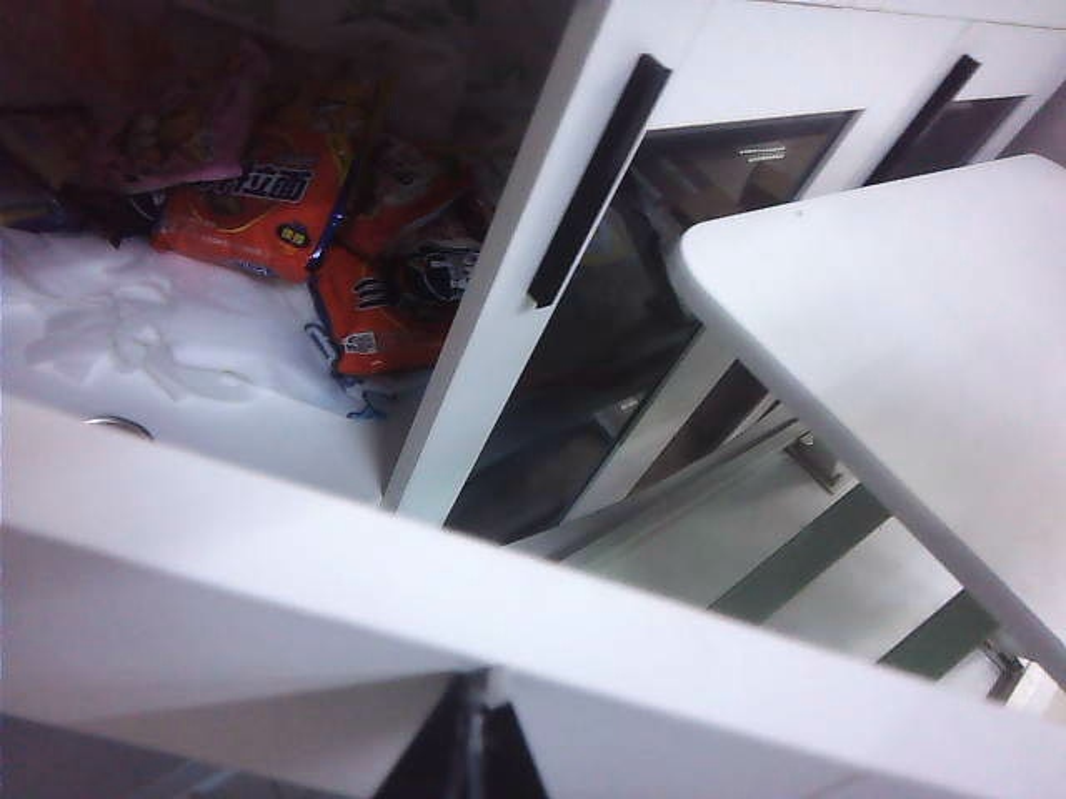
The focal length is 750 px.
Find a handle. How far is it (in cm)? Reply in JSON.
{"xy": [623, 132], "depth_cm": 36.1}
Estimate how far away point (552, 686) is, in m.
0.097
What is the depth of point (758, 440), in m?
0.950
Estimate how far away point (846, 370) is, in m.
0.392
